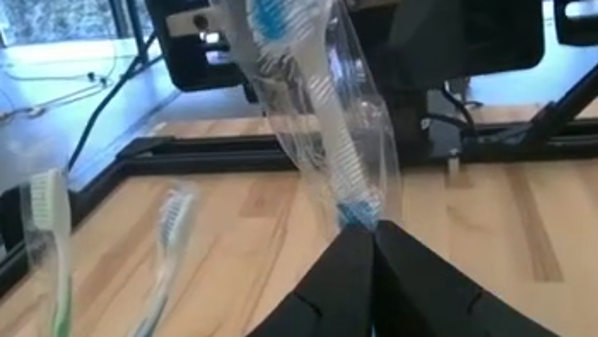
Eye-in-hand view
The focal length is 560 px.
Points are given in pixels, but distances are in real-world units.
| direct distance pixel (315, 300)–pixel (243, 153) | 25 inches. |
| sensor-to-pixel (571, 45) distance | 7 inches. |
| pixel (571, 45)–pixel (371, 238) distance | 5 inches. |
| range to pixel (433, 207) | 22 inches. |
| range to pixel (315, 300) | 3 inches. |
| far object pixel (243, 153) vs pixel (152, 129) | Pixel (152, 129). |
